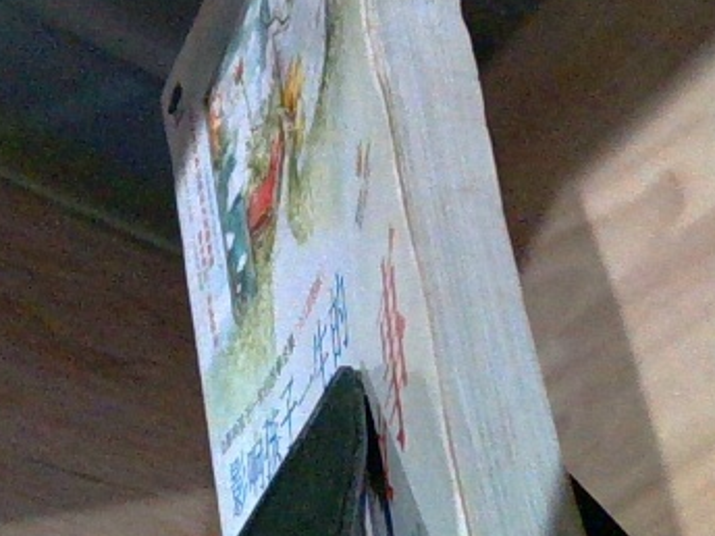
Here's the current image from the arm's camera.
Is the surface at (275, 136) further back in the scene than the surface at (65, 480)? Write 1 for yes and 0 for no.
0
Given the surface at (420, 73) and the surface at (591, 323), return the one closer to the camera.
The surface at (420, 73).
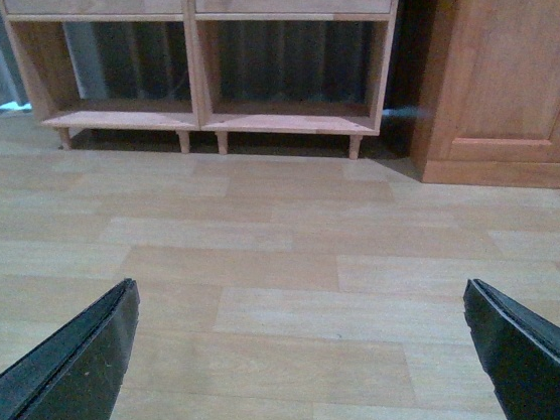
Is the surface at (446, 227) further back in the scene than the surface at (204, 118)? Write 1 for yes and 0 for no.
0
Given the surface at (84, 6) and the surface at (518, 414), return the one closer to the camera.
The surface at (518, 414).
